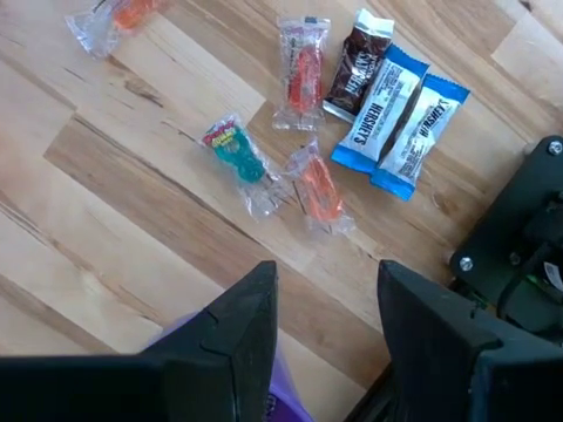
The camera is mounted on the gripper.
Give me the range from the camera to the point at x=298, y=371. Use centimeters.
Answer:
29.9 centimeters.
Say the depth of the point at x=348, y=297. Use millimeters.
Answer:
295 millimeters.
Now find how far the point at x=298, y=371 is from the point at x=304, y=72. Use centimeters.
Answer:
22.8 centimeters.
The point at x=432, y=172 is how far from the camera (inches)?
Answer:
11.4 inches.
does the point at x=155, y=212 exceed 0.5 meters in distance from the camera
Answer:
No.
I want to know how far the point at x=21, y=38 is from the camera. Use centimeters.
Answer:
27.0 centimeters.
